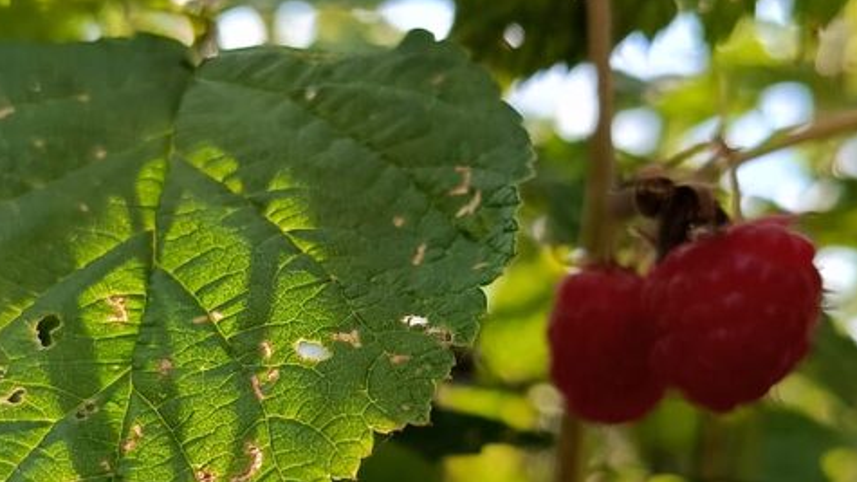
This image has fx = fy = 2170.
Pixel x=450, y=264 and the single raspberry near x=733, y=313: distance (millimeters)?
Close to 34 millimeters.
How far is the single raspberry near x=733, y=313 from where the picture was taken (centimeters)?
Its depth is about 19.6 centimeters.
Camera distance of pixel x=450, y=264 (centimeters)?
17.5 centimeters, roughly.
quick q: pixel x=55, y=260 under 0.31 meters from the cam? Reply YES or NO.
YES
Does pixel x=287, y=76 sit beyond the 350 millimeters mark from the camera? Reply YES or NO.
NO
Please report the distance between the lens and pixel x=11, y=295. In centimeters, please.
Pixel x=11, y=295 sits about 18.0 centimeters away.
